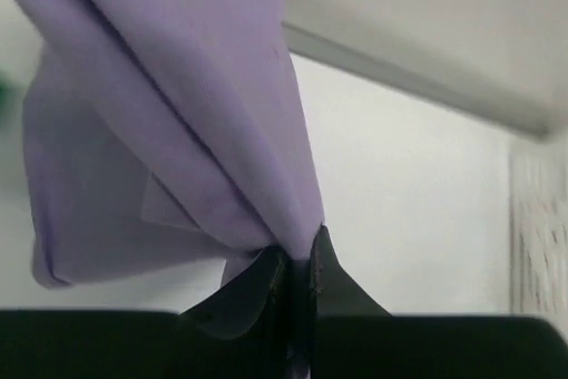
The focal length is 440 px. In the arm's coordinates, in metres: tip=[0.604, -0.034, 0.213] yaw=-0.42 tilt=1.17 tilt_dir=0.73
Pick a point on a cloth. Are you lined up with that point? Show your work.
Cloth: pixel (168, 152)
Going straight down, the gripper lands at: (113, 231)
Offset right in the image ≈ -0.044 m (measured parallel to the ground, though from here the point appears right of the landing spot)
Offset up in the image ≈ 0.023 m
Image right, in the arm's axes = (cos(yaw), sin(yaw)) = (cos(-0.42), sin(-0.42)) = (0.913, -0.408)
Image up, in the arm's axes = (-sin(yaw), cos(yaw)) = (0.408, 0.913)
Move = offset right * image right + offset up * image up = -0.044 * (0.913, -0.408) + 0.023 * (0.408, 0.913) = (-0.031, 0.039) m
Goal = tip + move = (0.604, -0.034) + (-0.031, 0.039) = (0.573, 0.005) m
Distance to move = sqrt((-0.031)^2 + 0.039^2) = 0.050 m
Lined up (within 0.02 m)? 0.050 >= 0.02, so no
